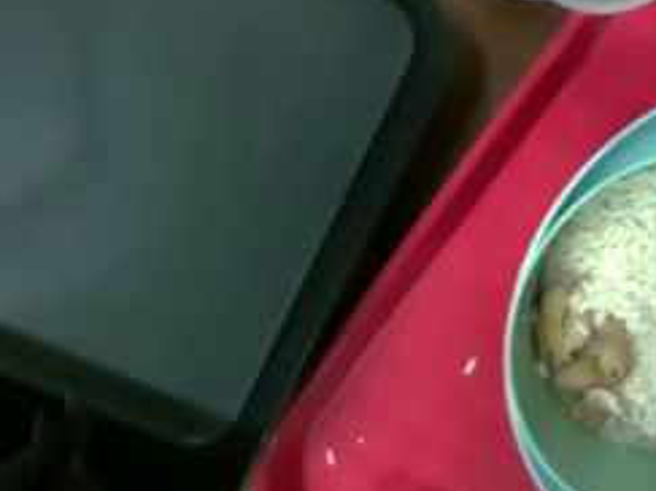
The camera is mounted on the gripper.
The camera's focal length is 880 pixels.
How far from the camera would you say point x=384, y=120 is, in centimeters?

28.0cm.

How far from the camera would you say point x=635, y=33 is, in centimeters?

26.5cm.

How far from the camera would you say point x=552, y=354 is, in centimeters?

27.4cm.

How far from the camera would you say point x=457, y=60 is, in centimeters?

27.6cm.

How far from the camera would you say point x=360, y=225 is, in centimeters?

28.5cm.

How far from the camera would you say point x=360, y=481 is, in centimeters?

31.4cm.

